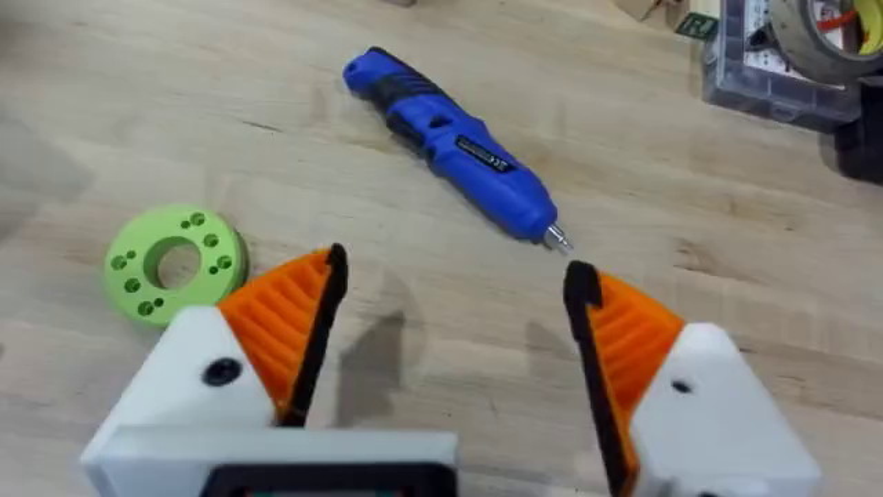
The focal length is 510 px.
* **the screwdriver width:** 5.0 cm
* **the screwdriver length estimate:** 22.4 cm
